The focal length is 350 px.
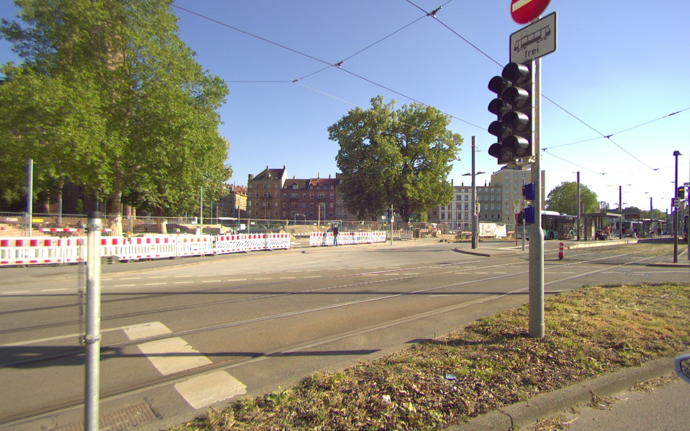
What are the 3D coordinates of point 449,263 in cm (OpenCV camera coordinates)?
(388, 168, 1356)

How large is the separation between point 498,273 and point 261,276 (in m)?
7.28

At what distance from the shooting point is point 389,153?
164 feet

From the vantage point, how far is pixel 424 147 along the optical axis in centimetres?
5336

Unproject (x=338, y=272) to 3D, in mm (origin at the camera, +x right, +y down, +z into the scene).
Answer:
(-290, 1590, 10851)

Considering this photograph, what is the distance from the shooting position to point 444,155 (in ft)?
197

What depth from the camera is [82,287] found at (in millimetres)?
8202

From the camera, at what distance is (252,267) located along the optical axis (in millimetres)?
12339

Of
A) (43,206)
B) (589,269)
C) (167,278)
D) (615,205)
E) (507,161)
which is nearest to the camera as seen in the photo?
(507,161)

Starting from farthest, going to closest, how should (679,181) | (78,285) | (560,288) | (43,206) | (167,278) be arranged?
(43,206)
(679,181)
(167,278)
(78,285)
(560,288)

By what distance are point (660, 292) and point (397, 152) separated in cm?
4532

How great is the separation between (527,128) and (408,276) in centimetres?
685

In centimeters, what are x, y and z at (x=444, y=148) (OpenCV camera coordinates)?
(1625, -1117, 5913)

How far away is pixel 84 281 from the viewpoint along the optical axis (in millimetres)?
9099

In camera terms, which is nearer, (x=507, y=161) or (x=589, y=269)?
(x=507, y=161)

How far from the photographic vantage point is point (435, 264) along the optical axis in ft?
42.8

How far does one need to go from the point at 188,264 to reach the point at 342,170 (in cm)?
4352

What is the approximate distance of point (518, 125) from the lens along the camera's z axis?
162 inches

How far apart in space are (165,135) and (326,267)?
77.9ft

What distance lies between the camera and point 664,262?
14719 mm

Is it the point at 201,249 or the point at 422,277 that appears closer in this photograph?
the point at 422,277

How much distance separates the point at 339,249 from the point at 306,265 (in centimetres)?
960

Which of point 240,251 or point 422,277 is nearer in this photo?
point 422,277
